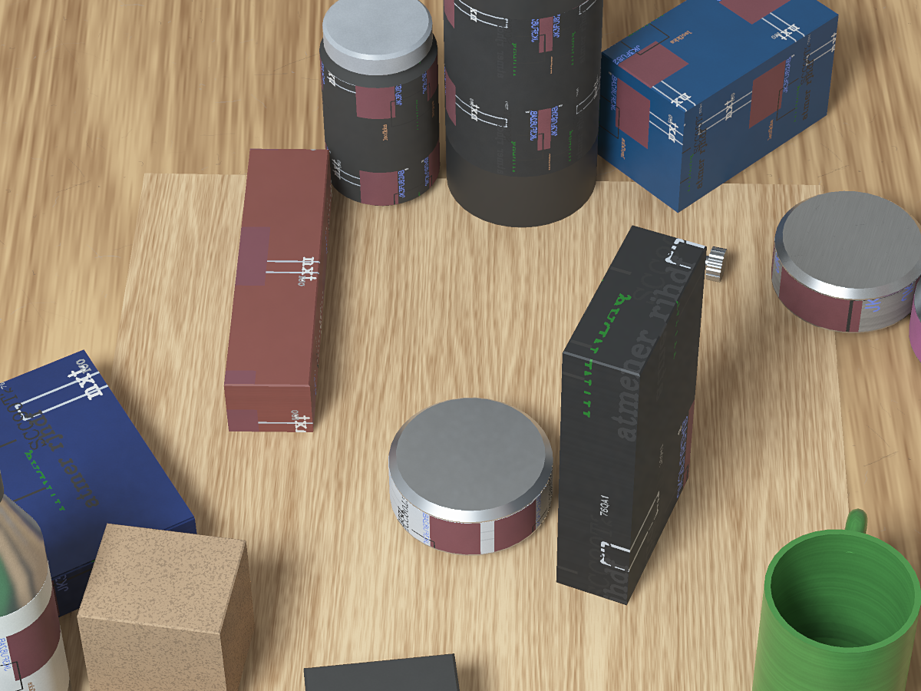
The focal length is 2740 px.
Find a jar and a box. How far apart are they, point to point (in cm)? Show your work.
Jar: at (381, 99), depth ≈ 152.1 cm
Box: at (279, 292), depth ≈ 148.9 cm
Gap across the image ≈ 12.0 cm
Depth gap = 152.1 - 148.9 = 3.2 cm
Total distance = √(gap across the image² + depth gap²) = √(12.0² + 3.2²) = 12.4 cm
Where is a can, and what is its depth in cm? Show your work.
Pixel: (470, 476)
Edges: (389, 476), (552, 476)
Span in the image = 552 - 389 = 163 px
True span ≈ 8.3 cm
Depth = focal length · true span / span in the image = 2740 · 8.3 / 163 = 139.5 cm
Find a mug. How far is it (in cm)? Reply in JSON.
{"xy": [839, 610], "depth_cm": 135.1}
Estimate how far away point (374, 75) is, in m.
1.515
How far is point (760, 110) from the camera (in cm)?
158.1
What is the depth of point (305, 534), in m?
1.422
